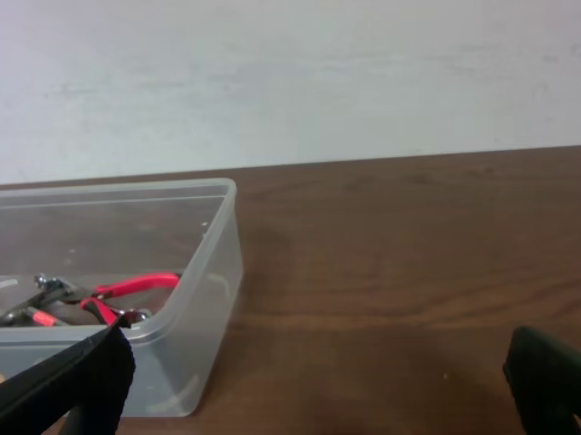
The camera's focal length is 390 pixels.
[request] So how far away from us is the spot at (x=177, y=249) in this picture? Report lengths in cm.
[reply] Around 40.0 cm.
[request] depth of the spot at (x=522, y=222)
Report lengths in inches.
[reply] Around 16.2 in.
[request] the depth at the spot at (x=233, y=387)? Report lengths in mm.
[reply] Around 290 mm.
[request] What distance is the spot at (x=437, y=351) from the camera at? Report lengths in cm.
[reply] Around 28.9 cm.
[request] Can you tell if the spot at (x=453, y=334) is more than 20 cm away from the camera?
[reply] Yes.
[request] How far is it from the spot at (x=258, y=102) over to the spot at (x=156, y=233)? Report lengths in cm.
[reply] Around 27.9 cm.
